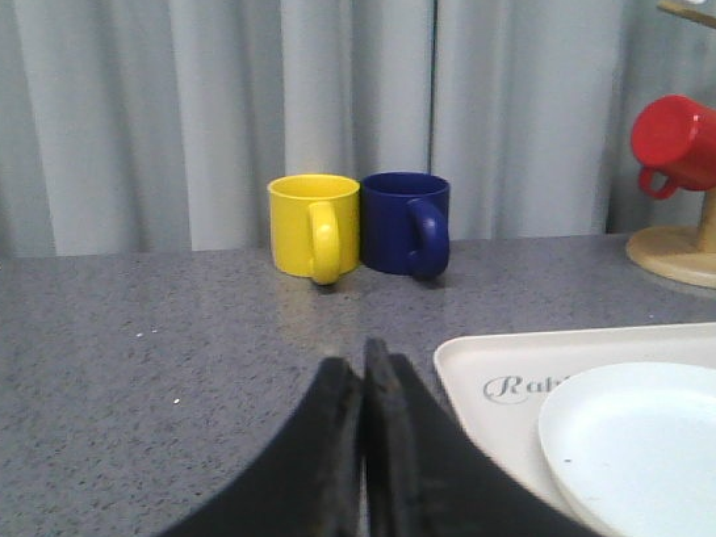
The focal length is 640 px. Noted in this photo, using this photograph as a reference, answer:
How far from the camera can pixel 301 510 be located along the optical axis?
2.74 inches

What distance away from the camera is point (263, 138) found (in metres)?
0.680

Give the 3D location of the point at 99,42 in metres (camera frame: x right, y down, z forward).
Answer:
(-0.249, -0.217, 0.620)

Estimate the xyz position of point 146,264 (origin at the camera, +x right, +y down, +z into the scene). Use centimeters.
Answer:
(-21.4, -0.4, 65.4)

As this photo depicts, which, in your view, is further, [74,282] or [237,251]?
[237,251]

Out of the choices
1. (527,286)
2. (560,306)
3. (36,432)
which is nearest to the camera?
(36,432)

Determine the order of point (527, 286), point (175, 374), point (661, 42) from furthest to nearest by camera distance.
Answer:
point (661, 42), point (527, 286), point (175, 374)

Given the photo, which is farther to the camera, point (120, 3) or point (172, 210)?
point (172, 210)

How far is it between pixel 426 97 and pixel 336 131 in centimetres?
9.8

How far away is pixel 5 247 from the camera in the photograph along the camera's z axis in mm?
696

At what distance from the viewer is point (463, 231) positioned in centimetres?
71.5

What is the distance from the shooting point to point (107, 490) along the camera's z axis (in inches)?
13.94

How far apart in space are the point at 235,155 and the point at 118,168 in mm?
120

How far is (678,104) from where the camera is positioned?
0.551 meters

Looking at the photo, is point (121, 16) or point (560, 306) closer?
point (560, 306)

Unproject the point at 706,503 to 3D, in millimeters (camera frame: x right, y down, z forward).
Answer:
(181, 122, 339)

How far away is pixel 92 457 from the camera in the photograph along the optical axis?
1.241ft

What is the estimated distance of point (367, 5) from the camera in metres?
0.635

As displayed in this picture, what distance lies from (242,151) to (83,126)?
15.4 cm

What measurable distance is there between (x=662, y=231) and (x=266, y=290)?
435 mm

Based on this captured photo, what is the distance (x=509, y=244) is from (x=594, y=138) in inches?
5.61

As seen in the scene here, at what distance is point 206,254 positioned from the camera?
0.680m

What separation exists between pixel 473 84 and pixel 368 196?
0.538ft
